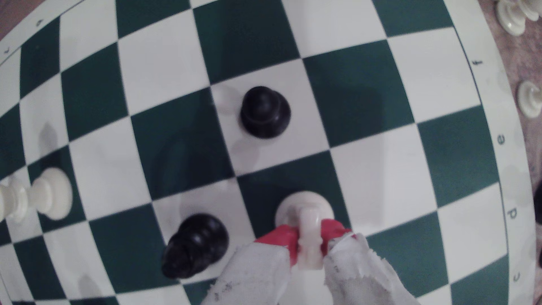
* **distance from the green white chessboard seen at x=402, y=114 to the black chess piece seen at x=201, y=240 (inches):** 3
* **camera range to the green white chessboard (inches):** 5
